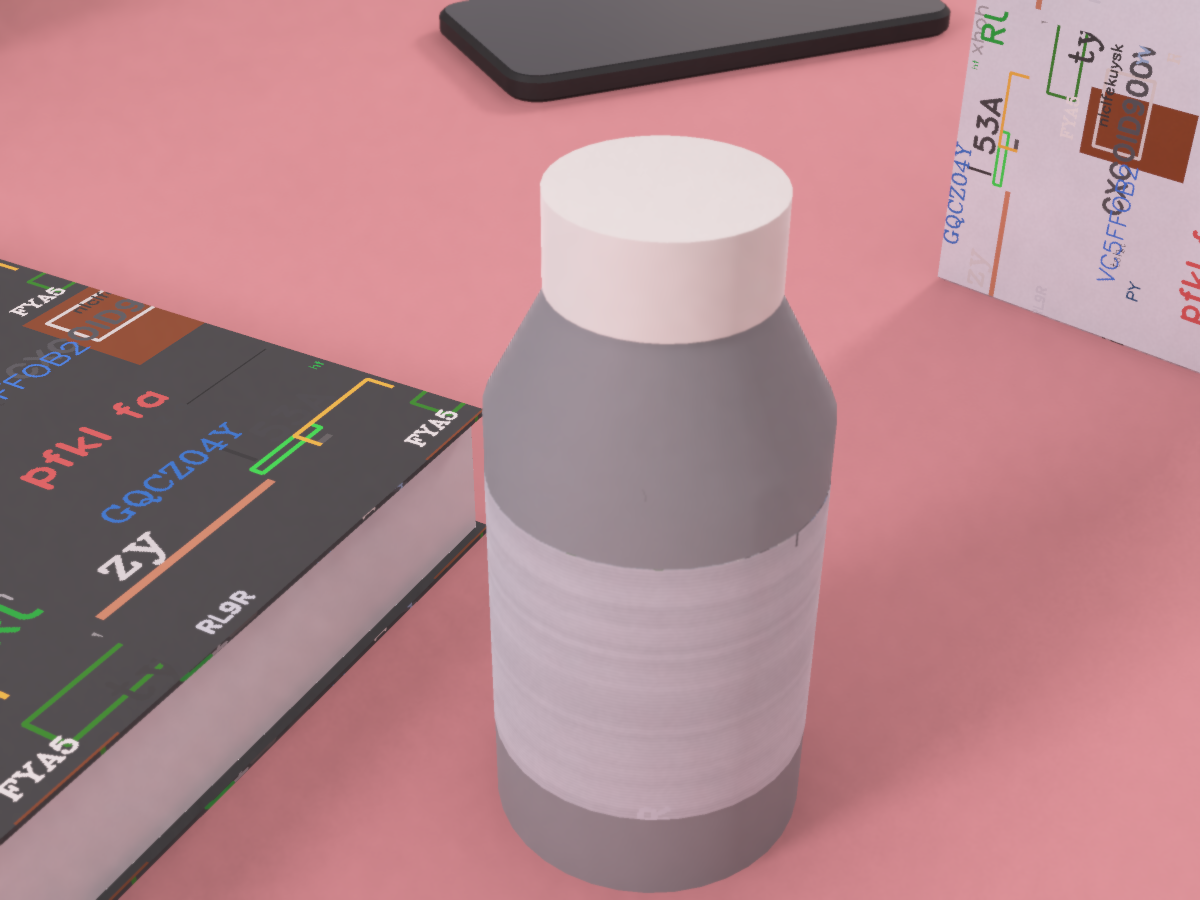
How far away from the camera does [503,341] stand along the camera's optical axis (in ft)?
1.155

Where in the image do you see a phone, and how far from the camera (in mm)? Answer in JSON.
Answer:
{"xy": [666, 38], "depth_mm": 490}

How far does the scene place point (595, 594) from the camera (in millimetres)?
195

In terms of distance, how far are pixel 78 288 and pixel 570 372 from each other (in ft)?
0.539

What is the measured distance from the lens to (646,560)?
0.626 ft

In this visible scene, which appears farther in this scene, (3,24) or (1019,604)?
(3,24)

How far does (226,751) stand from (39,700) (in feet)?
0.107

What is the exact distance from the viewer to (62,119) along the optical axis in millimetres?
455

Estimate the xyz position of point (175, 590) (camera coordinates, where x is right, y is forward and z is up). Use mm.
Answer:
(-64, 238, -21)

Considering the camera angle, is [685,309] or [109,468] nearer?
[685,309]

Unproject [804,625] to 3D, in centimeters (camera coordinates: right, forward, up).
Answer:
(2.7, 21.1, -2.3)

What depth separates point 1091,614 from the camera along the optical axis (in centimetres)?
27.6

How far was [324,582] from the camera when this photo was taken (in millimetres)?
252

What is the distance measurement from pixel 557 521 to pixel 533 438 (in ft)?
0.035

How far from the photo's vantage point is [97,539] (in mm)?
248

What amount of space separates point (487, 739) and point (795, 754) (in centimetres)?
5.1

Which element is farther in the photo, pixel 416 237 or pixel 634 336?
pixel 416 237

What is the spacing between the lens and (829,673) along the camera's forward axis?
26.3cm
